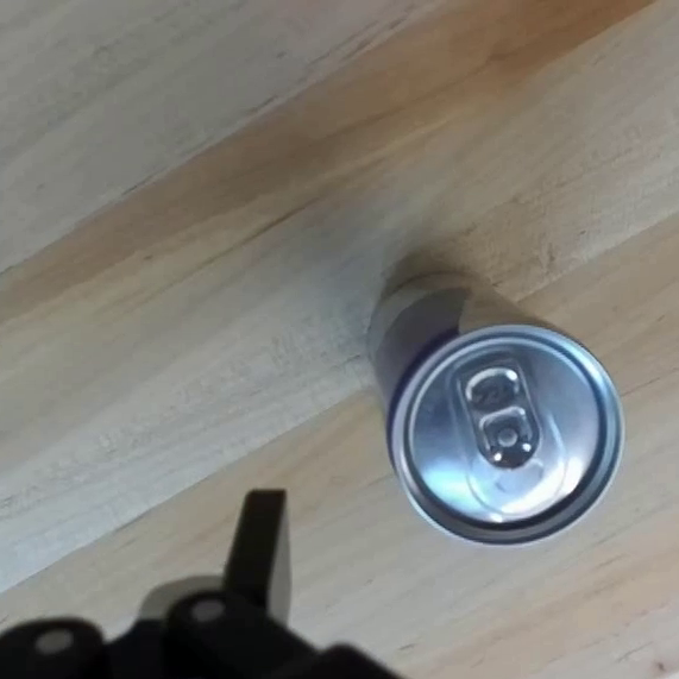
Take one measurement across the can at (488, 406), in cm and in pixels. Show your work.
Actual span ≈ 5.0 cm
Opposite edges: (387, 427), (611, 381)
Span in the image = √((611 - 387)² + (427 - 381)²) = 229 px
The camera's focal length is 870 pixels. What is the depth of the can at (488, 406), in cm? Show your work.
Distance from the camera = focal length · actual span / span in the image = 870 · 5.0 / 229 = 19.0 cm
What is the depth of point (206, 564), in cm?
32.9
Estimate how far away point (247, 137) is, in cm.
29.2
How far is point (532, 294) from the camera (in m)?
0.31
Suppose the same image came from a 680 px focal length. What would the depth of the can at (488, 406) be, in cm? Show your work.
Distance from the camera = focal length · actual span / span in the image = 680 · 5.0 / 229 = 14.8 cm
